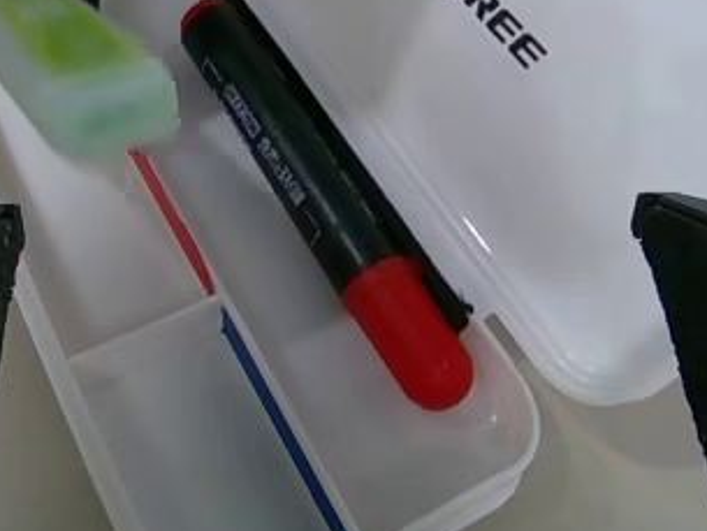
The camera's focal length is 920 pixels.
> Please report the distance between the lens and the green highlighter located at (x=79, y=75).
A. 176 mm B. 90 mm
A. 176 mm
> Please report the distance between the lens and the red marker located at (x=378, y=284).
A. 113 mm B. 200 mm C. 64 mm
B. 200 mm
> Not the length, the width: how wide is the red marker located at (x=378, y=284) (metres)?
0.016 m
